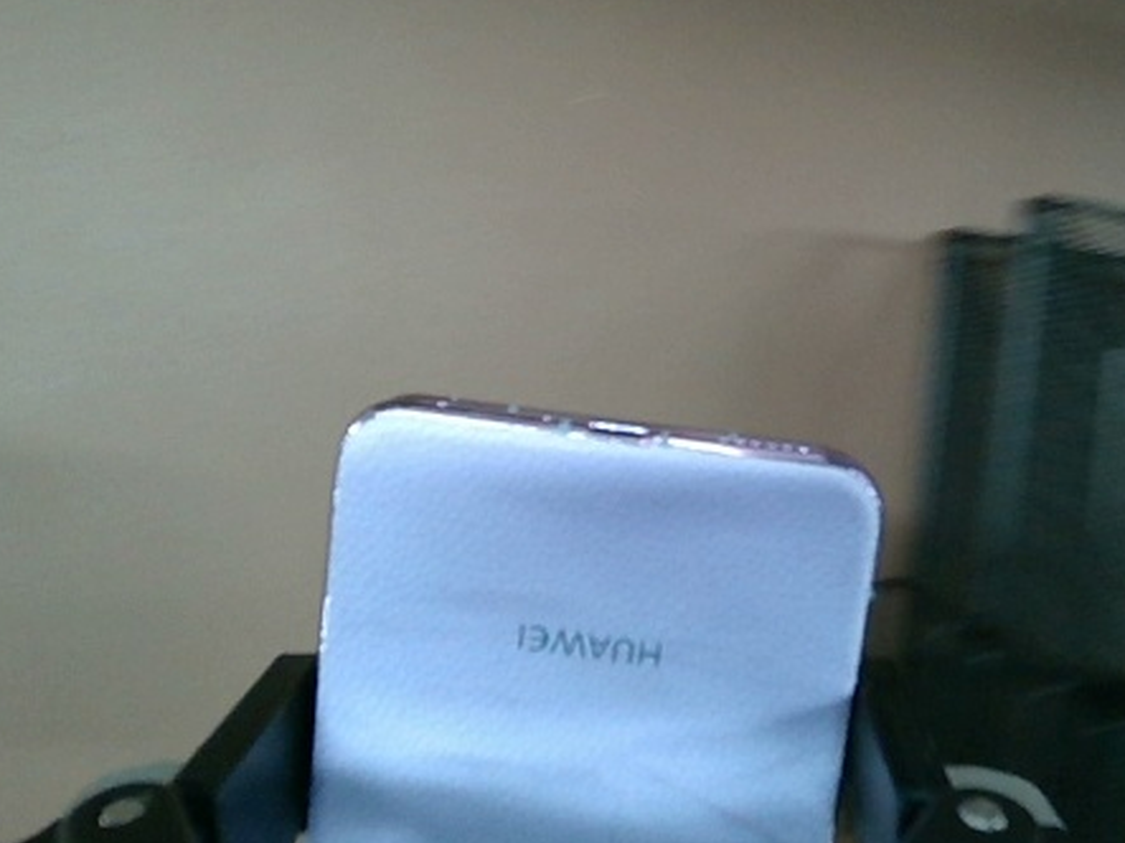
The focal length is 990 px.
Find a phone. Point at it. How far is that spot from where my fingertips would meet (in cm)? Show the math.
Where the fingertips would meet: pixel (591, 691), depth: about 16.4 cm
Phone: pixel (595, 620), depth: about 12.8 cm
Ahead = object depth - fingertip depth = 12.8 - 16.4 = -3.6 cm
Right of the fingertips: about 0.3 cm
Down from the fingertips: about -2.2 cm
Distance = sqrt(ahead^2 + right^2 + down^2) = sqrt((-3.6)^2 + 0.3^2 + (-2.2)^2) = 4.2 cm
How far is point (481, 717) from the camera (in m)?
0.129
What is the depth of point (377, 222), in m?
0.345
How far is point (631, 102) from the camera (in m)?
0.362
